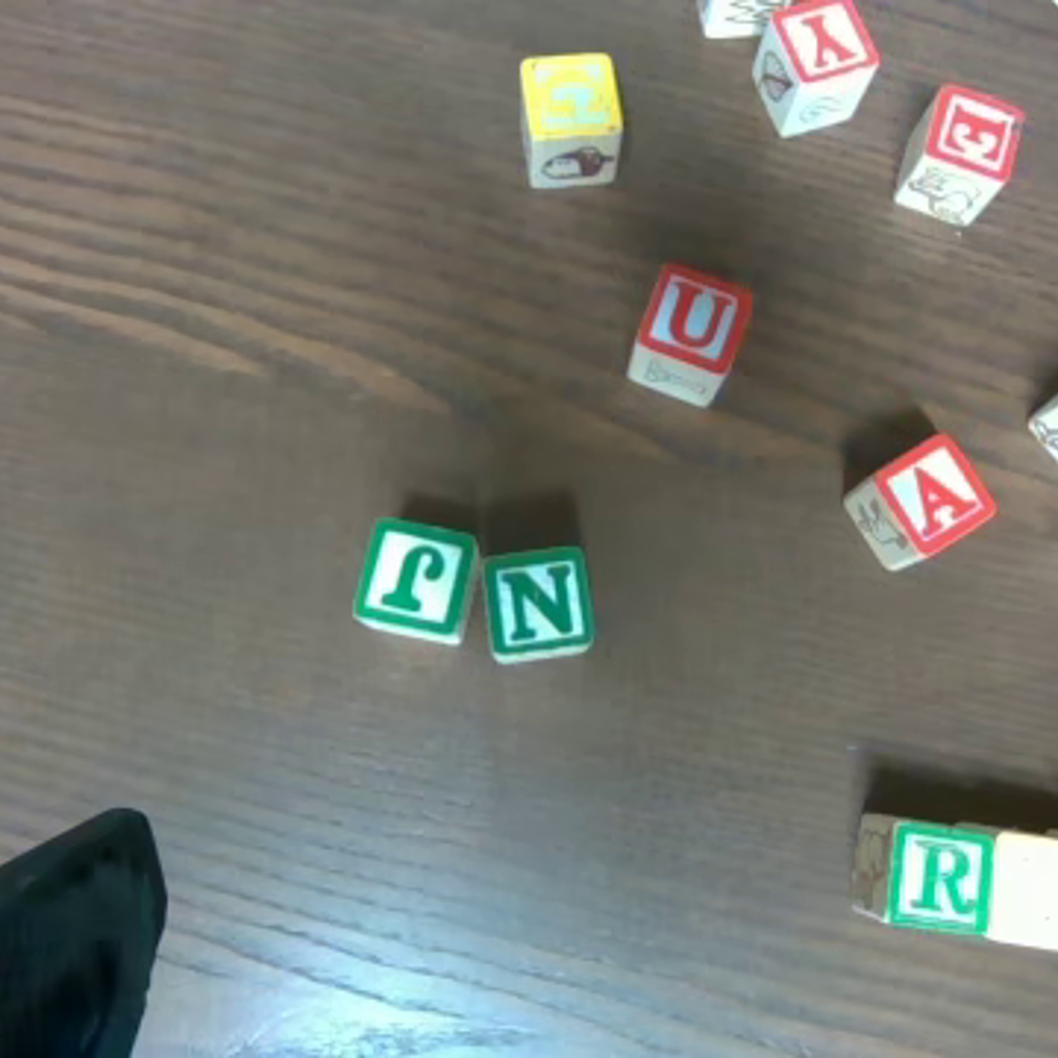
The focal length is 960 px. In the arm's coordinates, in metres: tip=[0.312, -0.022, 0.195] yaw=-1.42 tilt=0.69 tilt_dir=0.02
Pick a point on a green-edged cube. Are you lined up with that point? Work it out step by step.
Green-edged cube: at (921, 862)
Going straight down, the gripper lands at: (538, 791)
Gap right in the picture: about 0.107 m
Gap up in the picture: about -0.018 m
Picture right, in the arm's axes = (cos(yaw), sin(yaw)) = (cos(-1.42), sin(-1.42)) = (0.150, -0.989)
Picture up, in the arm's axes = (-sin(yaw), cos(yaw)) = (0.989, 0.150)
Move = gap right * picture right + gap up * picture up = 0.107 * (0.150, -0.989) + (-0.018) * (0.989, 0.150) = (-0.002, -0.109) m
Goal = tip + move = (0.312, -0.022) + (-0.002, -0.109) = (0.310, -0.131) m
Distance to move = sqrt((-0.002)^2 + (-0.109)^2) = 0.109 m
Lined up (within 0.02 m)? 0.109 >= 0.02, so no
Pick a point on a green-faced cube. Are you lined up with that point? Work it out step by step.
Green-faced cube: at (418, 562)
Going straight down, the gripper lands at: (538, 791)
Gap right in the picture: about -0.037 m
Gap up in the picture: about 0.064 m
Picture right, in the arm's axes = (cos(yaw), sin(yaw)) = (cos(-1.42), sin(-1.42)) = (0.150, -0.989)
Picture up, in the arm's axes = (-sin(yaw), cos(yaw)) = (0.989, 0.150)
Move = gap right * picture right + gap up * picture up = -0.037 * (0.150, -0.989) + 0.064 * (0.989, 0.150) = (0.058, 0.046) m
Goal = tip + move = (0.312, -0.022) + (0.058, 0.046) = (0.370, 0.024) m
Distance to move = sqrt(0.058^2 + 0.046^2) = 0.074 m
Lined up (within 0.02 m)? 0.074 >= 0.02, so no
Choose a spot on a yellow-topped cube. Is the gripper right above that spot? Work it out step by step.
Yellow-topped cube: at (568, 104)
Going straight down, the gripper lands at: (538, 791)
Gap right in the picture: about 0.002 m
Gap up in the picture: about 0.214 m
Picture right, in the arm's axes = (cos(yaw), sin(yaw)) = (cos(-1.42), sin(-1.42)) = (0.150, -0.989)
Picture up, in the arm's axes = (-sin(yaw), cos(yaw)) = (0.989, 0.150)
Move = gap right * picture right + gap up * picture up = 0.002 * (0.150, -0.989) + 0.214 * (0.989, 0.150) = (0.212, 0.030) m
Goal = tip + move = (0.312, -0.022) + (0.212, 0.030) = (0.524, 0.008) m
Distance to move = sqrt(0.212^2 + 0.030^2) = 0.214 m
Lined up (within 0.02 m)? 0.214 >= 0.02, so no
